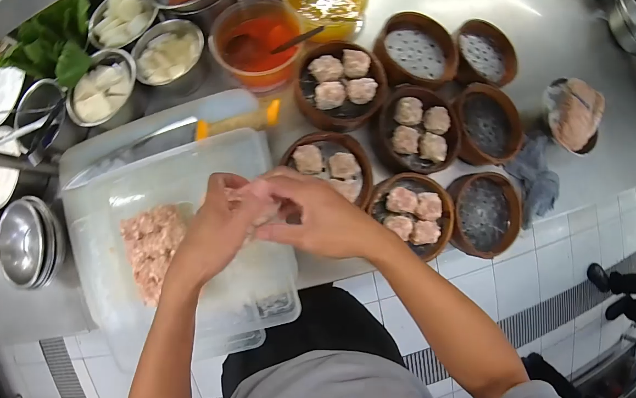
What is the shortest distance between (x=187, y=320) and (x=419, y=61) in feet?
1.785

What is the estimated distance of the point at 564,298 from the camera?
4.800 ft

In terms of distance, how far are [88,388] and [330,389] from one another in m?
1.612

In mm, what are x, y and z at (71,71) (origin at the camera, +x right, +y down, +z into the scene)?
(-397, -224, 418)

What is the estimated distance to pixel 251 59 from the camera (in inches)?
21.23

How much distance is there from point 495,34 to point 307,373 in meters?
0.692

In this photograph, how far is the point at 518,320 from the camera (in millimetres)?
1447

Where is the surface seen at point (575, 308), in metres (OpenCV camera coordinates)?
(1.507, 0.576, 1.465)

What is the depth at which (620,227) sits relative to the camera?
149.4 cm

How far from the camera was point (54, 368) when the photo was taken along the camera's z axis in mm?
1195

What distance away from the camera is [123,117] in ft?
1.693

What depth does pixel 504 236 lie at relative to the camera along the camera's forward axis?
1.777 ft

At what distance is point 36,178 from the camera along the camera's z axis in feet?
1.671

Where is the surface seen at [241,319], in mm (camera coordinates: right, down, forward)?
(-122, 189, 504)

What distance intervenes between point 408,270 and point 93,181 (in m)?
0.508

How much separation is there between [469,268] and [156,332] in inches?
56.05

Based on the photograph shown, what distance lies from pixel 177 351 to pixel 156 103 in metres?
0.443

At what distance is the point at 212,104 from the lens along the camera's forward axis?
53.2 centimetres
